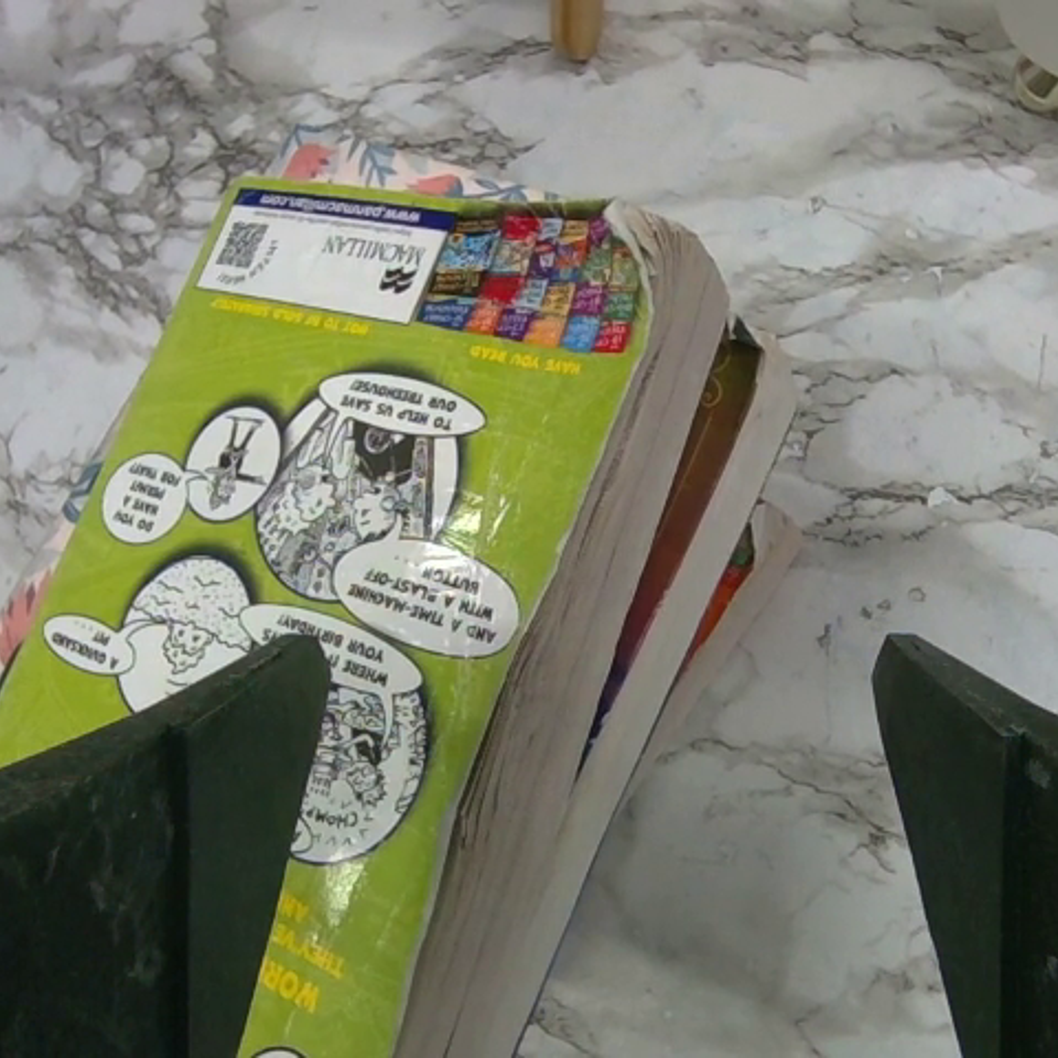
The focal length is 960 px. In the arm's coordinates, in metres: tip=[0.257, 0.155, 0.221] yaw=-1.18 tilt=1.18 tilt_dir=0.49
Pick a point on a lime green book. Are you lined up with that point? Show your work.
Lime green book: pixel (380, 490)
Spot straight below the gripper: (760, 748)
Offset right in the image ≈ -0.051 m
Offset up in the image ≈ 0.039 m
Image right, in the arm's axes = (cos(yaw), sin(yaw)) = (cos(-1.18), sin(-1.18)) = (0.381, -0.925)
Image up, in the arm's axes = (-sin(yaw), cos(yaw)) = (0.925, 0.381)
Move = offset right × image right + offset up × image up = -0.051 × (0.381, -0.925) + 0.039 × (0.925, 0.381) = (0.017, 0.062) m
Target = tip + move = (0.257, 0.155) + (0.017, 0.062) = (0.274, 0.217) m
Length of the move = √(0.017² + 0.062²) = 0.064 m
Lined up (within 0.02 m)? 0.064 ≥ 0.02, so no
